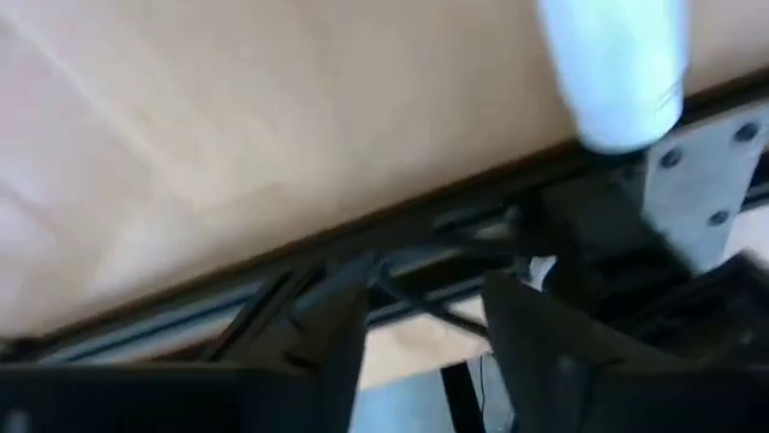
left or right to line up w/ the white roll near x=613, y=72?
right
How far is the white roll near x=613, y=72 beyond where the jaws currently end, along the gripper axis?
approximately 2.3 in
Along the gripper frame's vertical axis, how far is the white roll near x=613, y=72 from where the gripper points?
2.2 in up
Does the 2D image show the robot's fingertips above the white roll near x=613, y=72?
no
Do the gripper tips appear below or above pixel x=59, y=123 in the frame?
below
